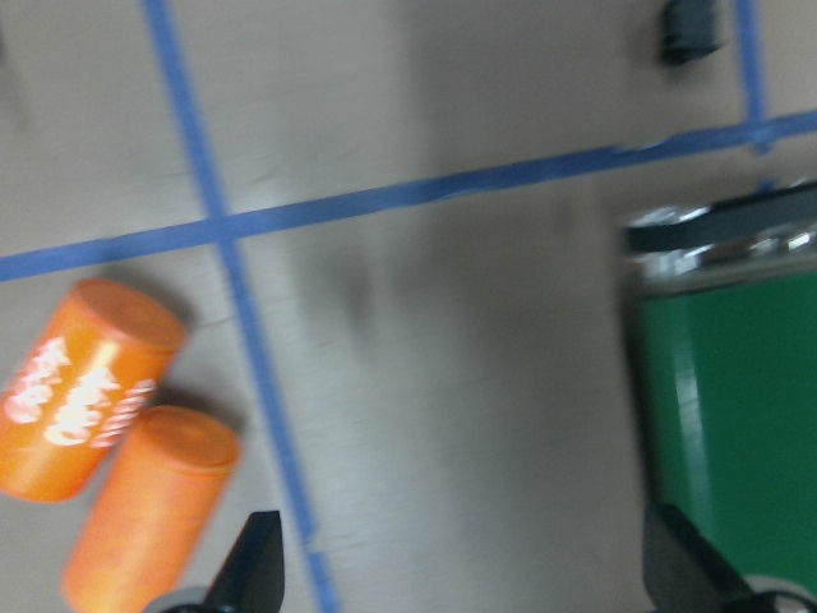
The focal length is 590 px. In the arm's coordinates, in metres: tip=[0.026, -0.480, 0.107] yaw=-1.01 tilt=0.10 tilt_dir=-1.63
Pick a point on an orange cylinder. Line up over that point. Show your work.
Orange cylinder: at (109, 344)
Going straight down, the gripper lands at: (421, 392)
Gap right in the picture ≈ -0.119 m
Gap up in the picture ≈ 0.037 m
Picture right, in the arm's axes = (cos(yaw), sin(yaw)) = (cos(-1.01), sin(-1.01)) = (0.532, -0.847)
Picture up, in the arm's axes = (-sin(yaw), cos(yaw)) = (0.847, 0.532)
Move = gap right × picture right + gap up × picture up = -0.119 × (0.532, -0.847) + 0.037 × (0.847, 0.532) = (-0.032, 0.120) m
New position = tip + move = (0.026, -0.480) + (-0.032, 0.120) = (-0.006, -0.360) m
Length of the move = √((-0.032)² + 0.120²) = 0.124 m
Lined up before moving (within 0.02 m)? 0.124 ≥ 0.02, so no
